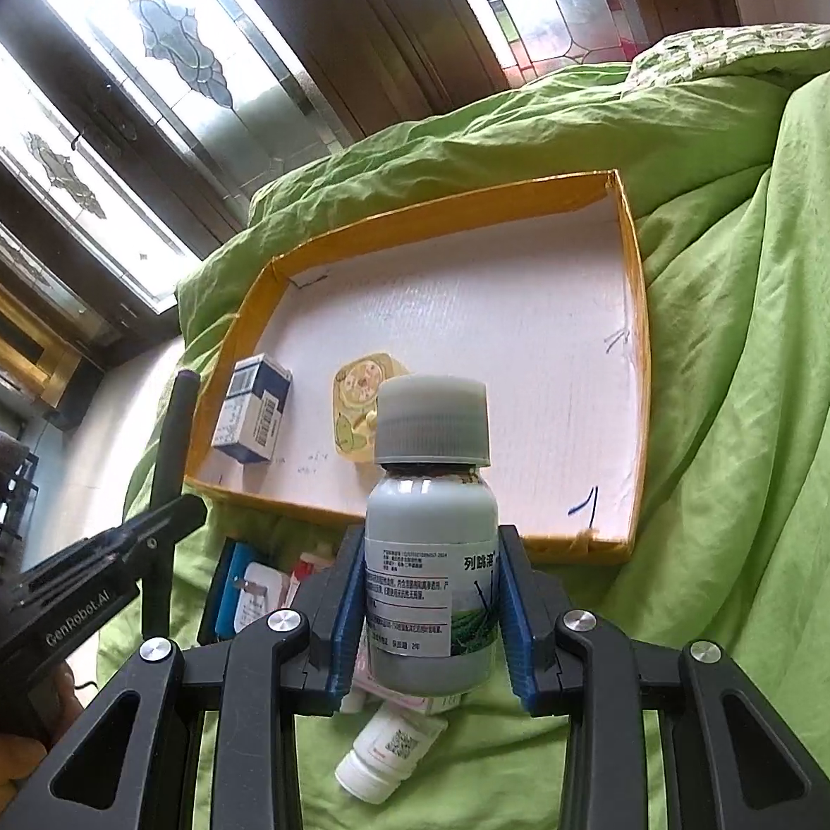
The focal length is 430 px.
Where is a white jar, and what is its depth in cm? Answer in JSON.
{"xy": [431, 512], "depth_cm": 9.3}
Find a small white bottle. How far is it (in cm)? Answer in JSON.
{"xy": [388, 747], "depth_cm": 15.8}
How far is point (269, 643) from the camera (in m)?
0.069
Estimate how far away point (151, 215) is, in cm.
116.4
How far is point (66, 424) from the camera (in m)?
2.034
